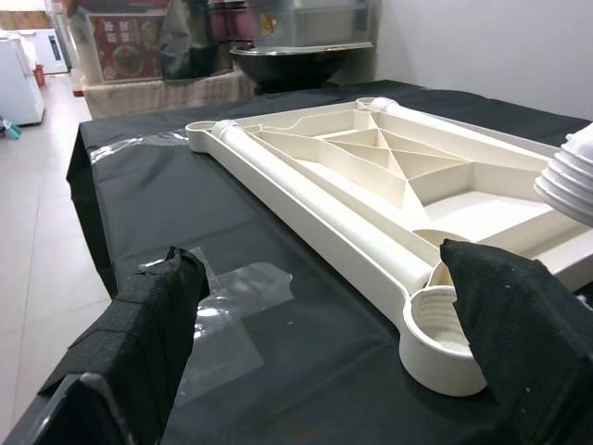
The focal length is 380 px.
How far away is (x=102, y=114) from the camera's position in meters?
1.179

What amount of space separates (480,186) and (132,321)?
45.5cm

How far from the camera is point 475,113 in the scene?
2.513 ft

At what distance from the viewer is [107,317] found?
70mm

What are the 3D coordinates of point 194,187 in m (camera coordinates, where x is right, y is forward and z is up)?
(-0.142, 0.488, 0.044)

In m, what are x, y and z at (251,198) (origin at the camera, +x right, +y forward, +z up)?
(-0.063, 0.455, 0.027)

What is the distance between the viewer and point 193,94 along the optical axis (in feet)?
4.211

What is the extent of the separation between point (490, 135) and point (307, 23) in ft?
2.220

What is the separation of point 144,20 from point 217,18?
0.844ft

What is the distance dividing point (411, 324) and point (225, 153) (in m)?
0.382

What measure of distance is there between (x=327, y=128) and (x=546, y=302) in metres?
0.609

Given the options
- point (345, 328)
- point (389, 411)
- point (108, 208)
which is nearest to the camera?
point (389, 411)

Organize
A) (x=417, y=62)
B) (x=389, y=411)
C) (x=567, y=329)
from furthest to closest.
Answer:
1. (x=417, y=62)
2. (x=389, y=411)
3. (x=567, y=329)

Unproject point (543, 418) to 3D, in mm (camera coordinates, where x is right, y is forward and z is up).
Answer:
(42, 66, -35)

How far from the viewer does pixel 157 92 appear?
1229mm

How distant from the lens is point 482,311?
3.37 inches

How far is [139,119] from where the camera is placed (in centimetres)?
77.4

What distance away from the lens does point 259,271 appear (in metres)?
0.330

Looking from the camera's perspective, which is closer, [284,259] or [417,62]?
[284,259]

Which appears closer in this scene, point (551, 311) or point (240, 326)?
point (551, 311)

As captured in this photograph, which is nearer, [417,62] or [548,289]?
[548,289]

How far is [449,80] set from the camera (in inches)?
37.65

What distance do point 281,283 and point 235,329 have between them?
0.196 feet
